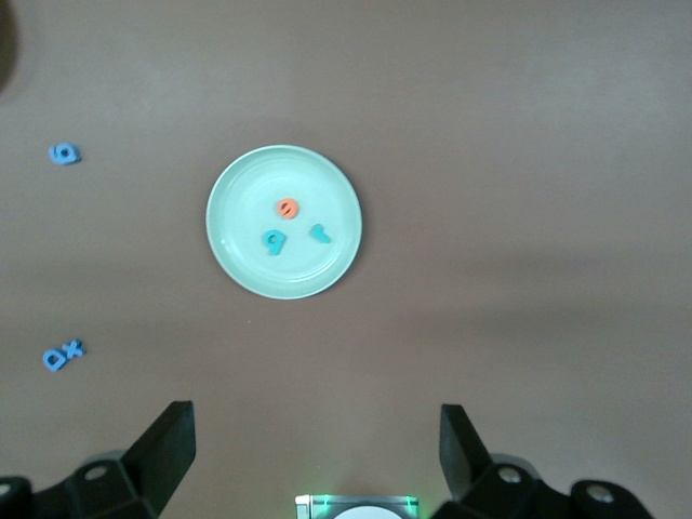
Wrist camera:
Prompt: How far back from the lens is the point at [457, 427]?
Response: 128mm

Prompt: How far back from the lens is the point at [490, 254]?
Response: 564mm

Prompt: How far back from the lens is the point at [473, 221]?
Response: 554mm

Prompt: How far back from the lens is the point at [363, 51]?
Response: 506mm

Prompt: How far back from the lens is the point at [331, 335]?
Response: 598mm

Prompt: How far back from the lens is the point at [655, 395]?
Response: 609mm

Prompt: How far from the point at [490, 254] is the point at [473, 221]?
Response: 53mm

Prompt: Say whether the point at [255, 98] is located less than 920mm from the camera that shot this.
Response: yep

